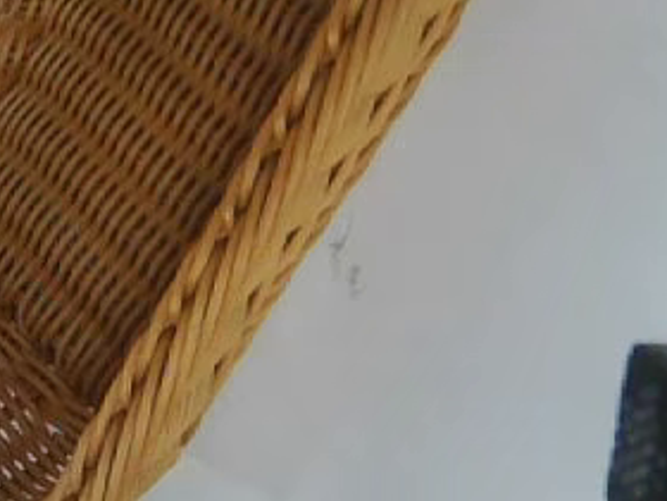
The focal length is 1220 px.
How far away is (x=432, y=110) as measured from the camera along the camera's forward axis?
0.330 m

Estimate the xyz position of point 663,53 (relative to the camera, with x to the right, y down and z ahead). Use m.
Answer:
(0.079, -0.048, 0.303)

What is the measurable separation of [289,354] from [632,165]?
0.106m

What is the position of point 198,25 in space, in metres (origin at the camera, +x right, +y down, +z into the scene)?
(-0.040, -0.068, 0.362)

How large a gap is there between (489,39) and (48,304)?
0.163 metres

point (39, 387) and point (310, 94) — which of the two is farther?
point (39, 387)

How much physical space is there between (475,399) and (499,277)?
3.1 cm

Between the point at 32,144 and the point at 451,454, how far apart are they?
16.8cm

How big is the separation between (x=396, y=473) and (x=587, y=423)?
5.2cm

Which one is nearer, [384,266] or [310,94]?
[310,94]

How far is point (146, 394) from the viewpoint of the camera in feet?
0.907

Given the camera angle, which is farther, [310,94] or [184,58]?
[184,58]

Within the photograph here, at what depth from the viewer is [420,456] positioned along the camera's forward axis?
1.076 ft

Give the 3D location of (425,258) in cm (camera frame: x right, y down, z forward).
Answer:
(2.4, 0.2, 33.0)

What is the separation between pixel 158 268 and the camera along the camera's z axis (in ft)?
1.203

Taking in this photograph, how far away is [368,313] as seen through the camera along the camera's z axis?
1.105ft

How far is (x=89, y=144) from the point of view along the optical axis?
38.1 cm

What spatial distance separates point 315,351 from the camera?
34.4cm

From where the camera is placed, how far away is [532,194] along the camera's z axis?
317 millimetres

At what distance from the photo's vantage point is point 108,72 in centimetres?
37.9

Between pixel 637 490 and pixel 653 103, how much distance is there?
19.5 cm
